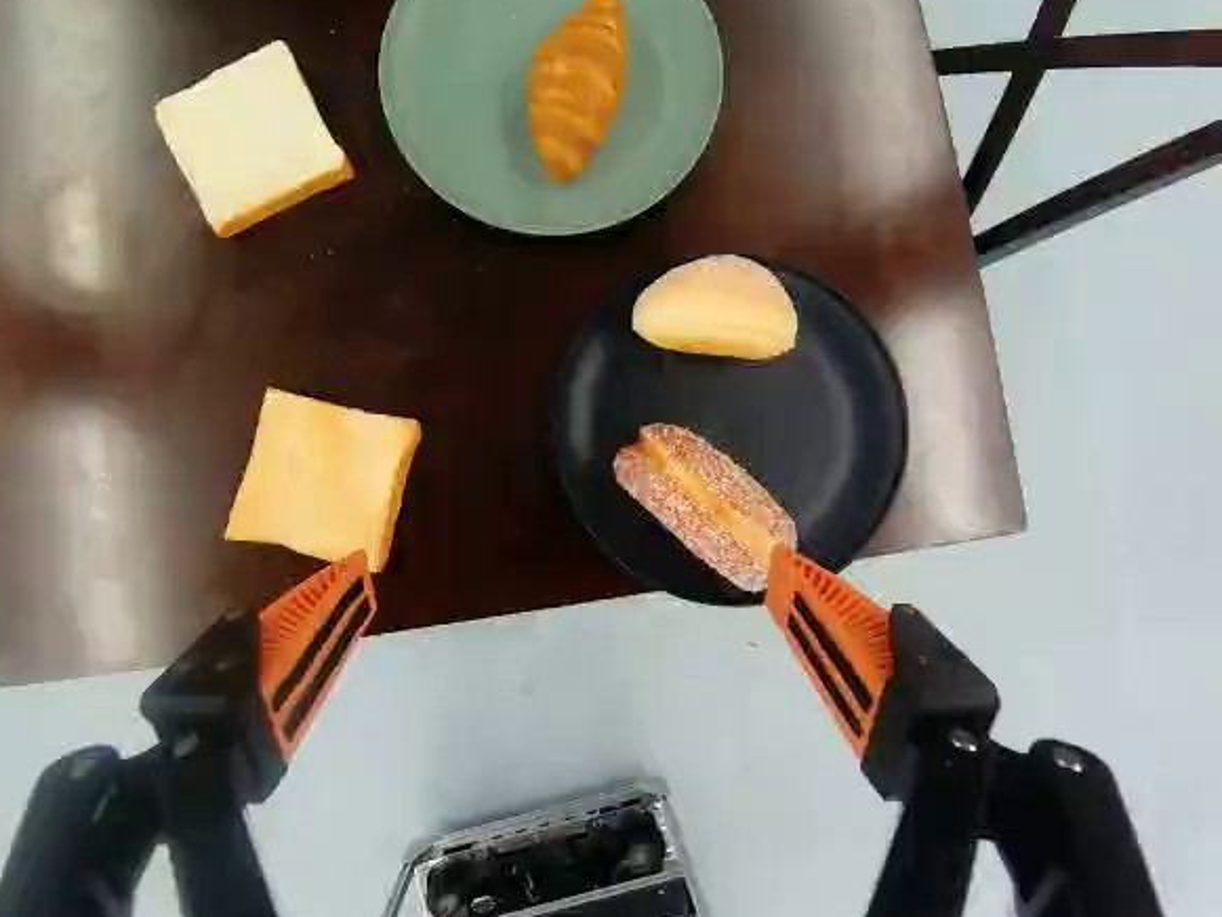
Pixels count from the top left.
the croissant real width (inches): 2.6
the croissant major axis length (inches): 4.4
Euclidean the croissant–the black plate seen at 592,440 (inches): 9.6
